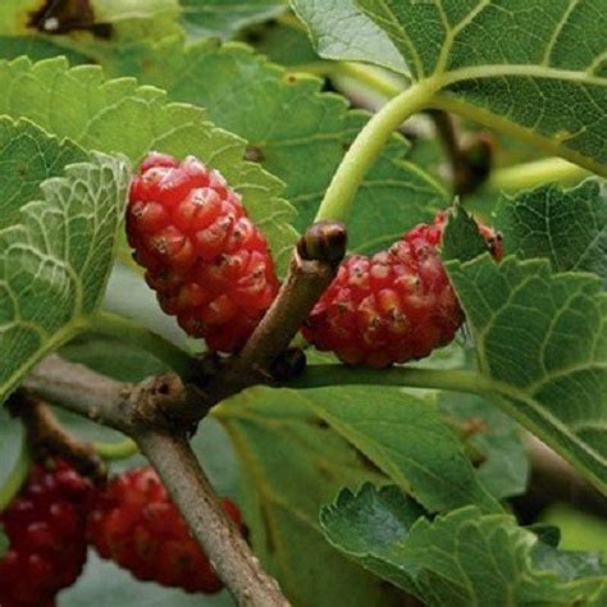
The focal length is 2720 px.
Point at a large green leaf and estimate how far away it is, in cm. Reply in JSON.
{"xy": [291, 132], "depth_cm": 34.9}
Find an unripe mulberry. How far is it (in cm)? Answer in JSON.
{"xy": [199, 251], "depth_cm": 28.7}
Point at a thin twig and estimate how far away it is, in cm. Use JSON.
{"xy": [283, 311], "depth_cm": 28.0}
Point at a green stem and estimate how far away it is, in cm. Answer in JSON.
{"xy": [393, 378], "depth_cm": 29.6}
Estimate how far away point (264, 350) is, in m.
0.287
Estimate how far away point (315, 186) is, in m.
0.349
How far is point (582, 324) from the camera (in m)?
0.286
